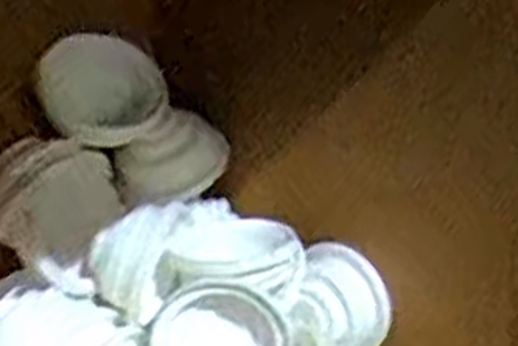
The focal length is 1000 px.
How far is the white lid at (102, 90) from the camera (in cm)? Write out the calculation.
Edge pixels: (36, 90), (168, 90)
Real size: about 8.6 cm
Size in pixels = 168 - 36 = 132 px
Depth = focal length * real size / size in pixels = 1000 * 8.6 / 132 = 65.2 cm
